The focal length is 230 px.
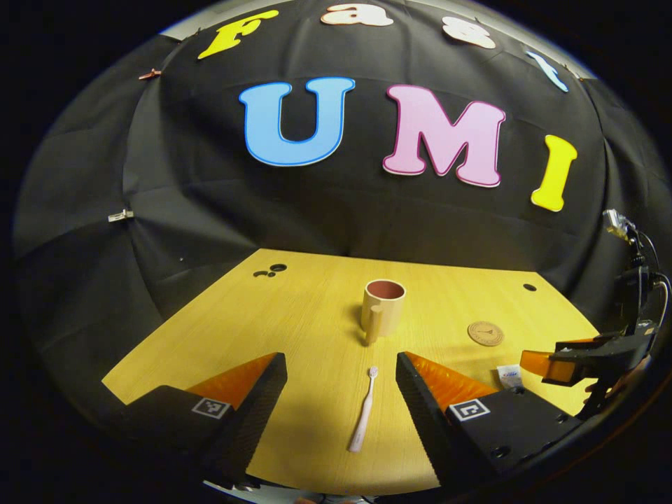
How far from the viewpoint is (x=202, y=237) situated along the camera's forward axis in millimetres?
667

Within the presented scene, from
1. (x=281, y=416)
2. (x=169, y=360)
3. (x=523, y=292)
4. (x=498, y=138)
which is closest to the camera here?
(x=281, y=416)

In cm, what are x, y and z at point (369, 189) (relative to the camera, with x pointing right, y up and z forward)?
(9.1, 19.7, 59.3)

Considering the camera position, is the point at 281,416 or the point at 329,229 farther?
the point at 329,229

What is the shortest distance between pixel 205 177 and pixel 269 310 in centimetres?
52.0

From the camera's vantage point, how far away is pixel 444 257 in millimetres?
664

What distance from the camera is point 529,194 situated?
1.606 feet

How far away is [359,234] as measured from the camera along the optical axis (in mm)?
679

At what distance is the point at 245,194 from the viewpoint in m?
0.640

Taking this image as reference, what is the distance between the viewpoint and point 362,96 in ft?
1.474

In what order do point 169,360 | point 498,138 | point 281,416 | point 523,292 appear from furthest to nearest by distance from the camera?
point 523,292 → point 498,138 → point 169,360 → point 281,416

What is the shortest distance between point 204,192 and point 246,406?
735 millimetres

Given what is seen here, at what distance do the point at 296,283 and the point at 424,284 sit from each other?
35.1 cm

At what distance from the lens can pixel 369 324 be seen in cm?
35.5

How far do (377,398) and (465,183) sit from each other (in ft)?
2.023

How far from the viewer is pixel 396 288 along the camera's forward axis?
0.419 meters

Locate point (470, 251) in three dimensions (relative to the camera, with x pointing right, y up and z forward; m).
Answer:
(0.436, 0.004, 0.639)

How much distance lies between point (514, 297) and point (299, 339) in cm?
61.1

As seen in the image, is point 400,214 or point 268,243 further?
point 268,243

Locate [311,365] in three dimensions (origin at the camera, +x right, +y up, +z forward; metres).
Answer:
(-0.042, -0.209, 0.322)

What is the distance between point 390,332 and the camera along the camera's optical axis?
1.299 ft

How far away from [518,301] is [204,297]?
2.811 feet

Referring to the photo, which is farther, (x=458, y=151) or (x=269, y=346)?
(x=458, y=151)
